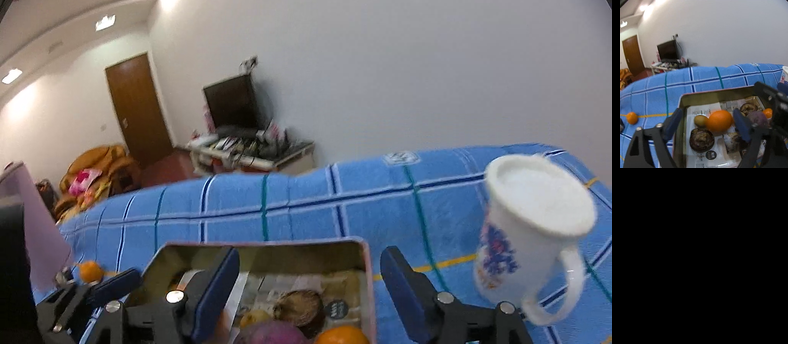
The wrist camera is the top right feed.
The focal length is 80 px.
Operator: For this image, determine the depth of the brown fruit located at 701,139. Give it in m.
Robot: The brown fruit located at 701,139 sits about 0.101 metres away.
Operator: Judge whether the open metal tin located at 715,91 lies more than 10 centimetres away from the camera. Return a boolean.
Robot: true
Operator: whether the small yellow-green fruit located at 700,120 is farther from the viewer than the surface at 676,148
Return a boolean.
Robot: true
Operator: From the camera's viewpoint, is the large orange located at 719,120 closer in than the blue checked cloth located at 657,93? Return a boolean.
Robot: true
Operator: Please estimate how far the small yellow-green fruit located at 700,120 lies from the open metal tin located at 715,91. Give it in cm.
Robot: approx 6.9 centimetres
